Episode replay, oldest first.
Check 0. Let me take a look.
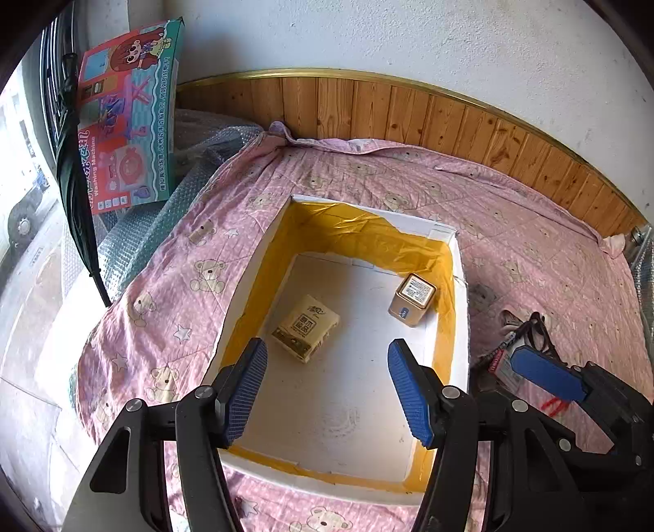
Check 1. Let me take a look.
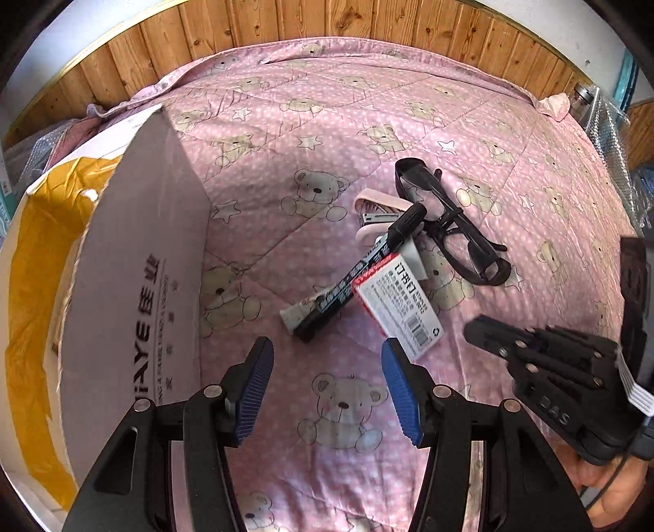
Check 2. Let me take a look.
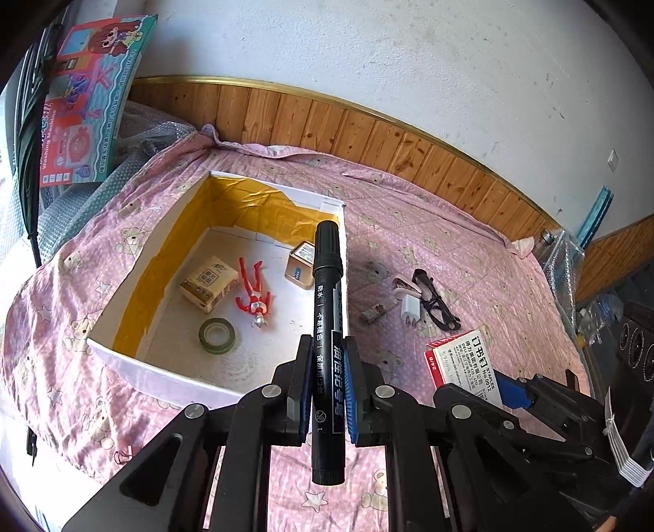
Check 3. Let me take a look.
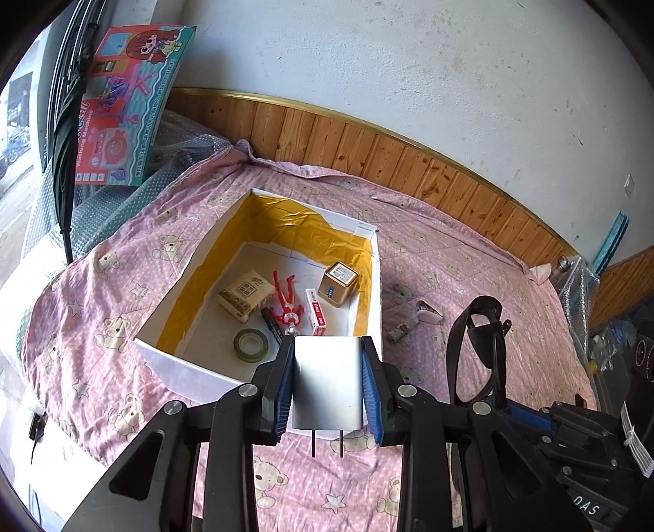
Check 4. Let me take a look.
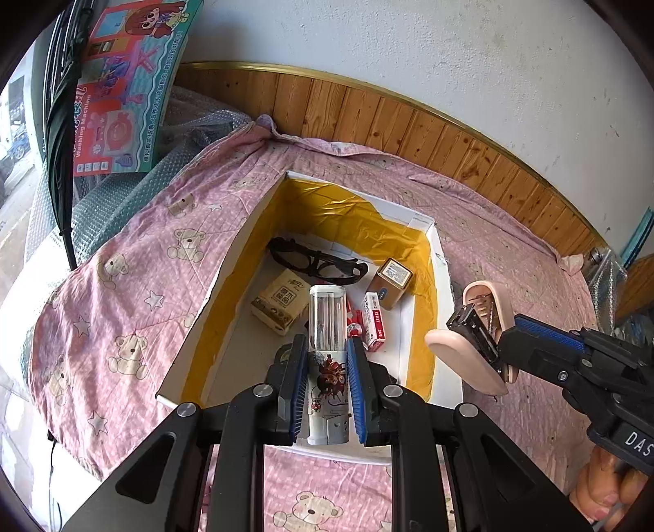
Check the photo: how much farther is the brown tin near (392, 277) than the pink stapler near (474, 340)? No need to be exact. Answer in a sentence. From the camera, the brown tin near (392, 277) is more distant than the pink stapler near (474, 340) by 9 inches.
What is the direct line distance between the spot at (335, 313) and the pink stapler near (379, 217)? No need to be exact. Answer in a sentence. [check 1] In the real scene, the spot at (335, 313) and the pink stapler near (379, 217) are separated by 3 inches, point to point.
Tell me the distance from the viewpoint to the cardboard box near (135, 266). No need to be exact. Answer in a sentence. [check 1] The picture puts the cardboard box near (135, 266) at a depth of 4 inches.
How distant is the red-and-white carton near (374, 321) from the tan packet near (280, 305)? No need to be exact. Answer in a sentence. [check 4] The red-and-white carton near (374, 321) lies at a distance from the tan packet near (280, 305) of about 5 inches.
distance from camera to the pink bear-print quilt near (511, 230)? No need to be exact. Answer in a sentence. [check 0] The scene depth at the pink bear-print quilt near (511, 230) is 19 inches.
